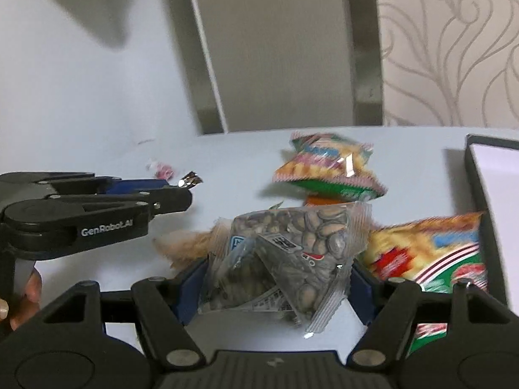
**Question:** If you cut the picture in two and binned the half with the part of the larger green bag seen at (433, 254), which half, right or left, did you bin?
**Answer:** right

**Question:** In a left-to-right mirrored copy of this picture, which half holds the part of the larger green bag seen at (433, 254): left or right?
**Answer:** left

